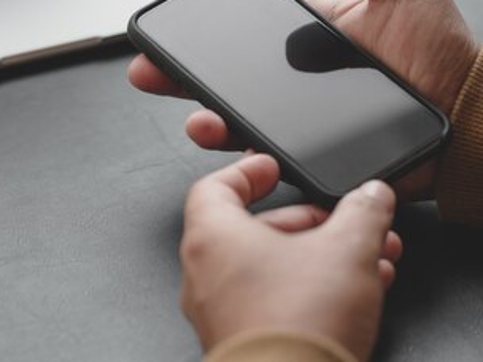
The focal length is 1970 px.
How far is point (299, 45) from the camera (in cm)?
90.5
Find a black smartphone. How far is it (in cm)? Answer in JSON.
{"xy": [288, 80], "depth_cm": 88.9}
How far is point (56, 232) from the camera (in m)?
0.88
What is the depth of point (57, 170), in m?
0.92
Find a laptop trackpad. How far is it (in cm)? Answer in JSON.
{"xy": [8, 5], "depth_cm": 100.2}
